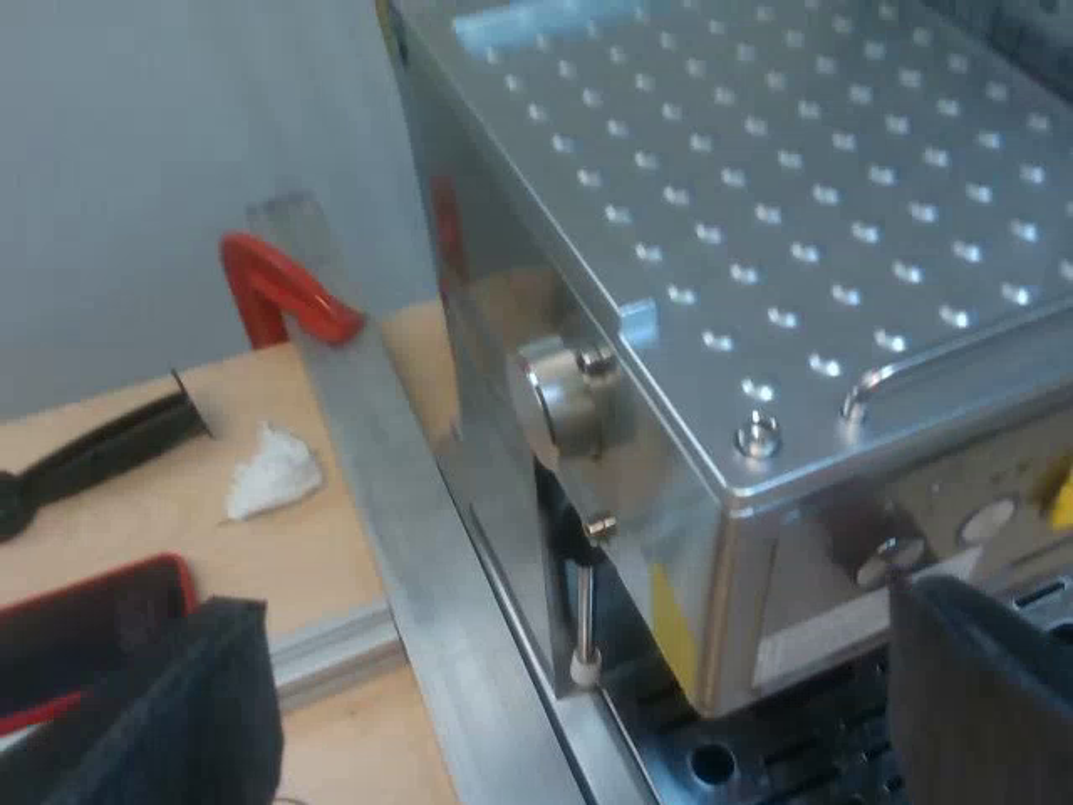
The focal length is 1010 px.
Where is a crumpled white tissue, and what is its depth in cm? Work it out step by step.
Pixel: (272, 470)
Edge pixels: (251, 518), (300, 438)
Size in pixels = √((300 − 251)² + (518 − 438)²) = 94 px
Physical size ≈ 5.7 cm
Distance from the camera = focal length × physical size ÷ size in pixels = 1010 × 5.7 ÷ 94 = 61.2 cm
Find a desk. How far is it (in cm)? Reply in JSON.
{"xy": [235, 554], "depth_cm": 60.9}
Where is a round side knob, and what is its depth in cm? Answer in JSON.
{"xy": [562, 394], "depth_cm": 28.5}
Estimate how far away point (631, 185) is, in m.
0.287
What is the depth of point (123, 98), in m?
0.663
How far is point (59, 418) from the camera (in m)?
0.689
